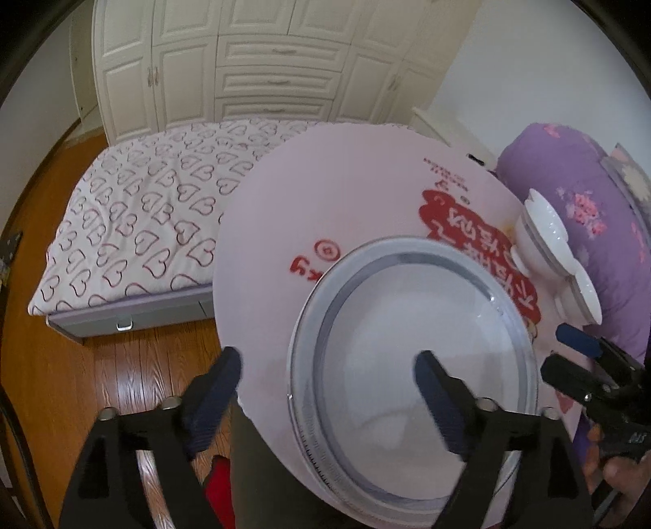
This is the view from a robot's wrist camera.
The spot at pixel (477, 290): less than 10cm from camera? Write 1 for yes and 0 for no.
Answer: 0
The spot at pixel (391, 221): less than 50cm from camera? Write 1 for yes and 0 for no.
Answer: 1
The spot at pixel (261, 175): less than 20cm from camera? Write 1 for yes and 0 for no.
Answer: 0
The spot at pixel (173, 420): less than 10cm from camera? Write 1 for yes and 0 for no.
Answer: 1
